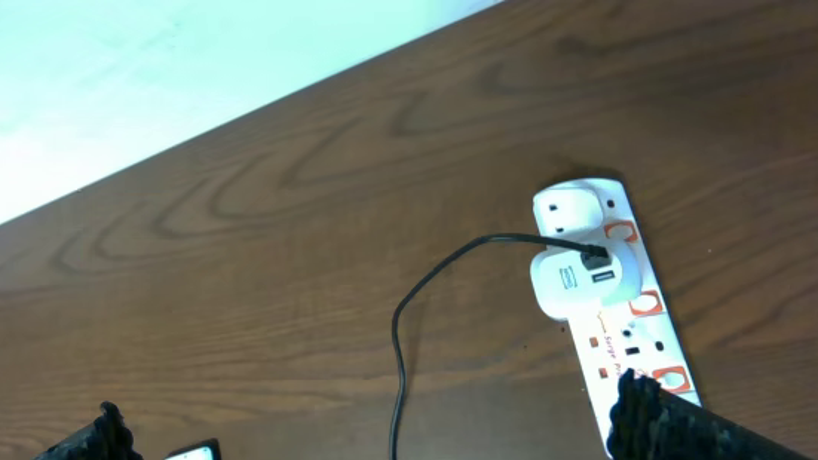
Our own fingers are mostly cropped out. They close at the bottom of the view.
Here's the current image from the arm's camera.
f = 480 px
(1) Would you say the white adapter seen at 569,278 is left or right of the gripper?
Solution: My answer: right.
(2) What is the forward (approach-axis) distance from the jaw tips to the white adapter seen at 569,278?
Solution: 22.6 centimeters ahead.
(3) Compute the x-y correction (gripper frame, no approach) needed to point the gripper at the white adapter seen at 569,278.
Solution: You'd move 14.4 centimeters to the right and 7.4 centimeters down.
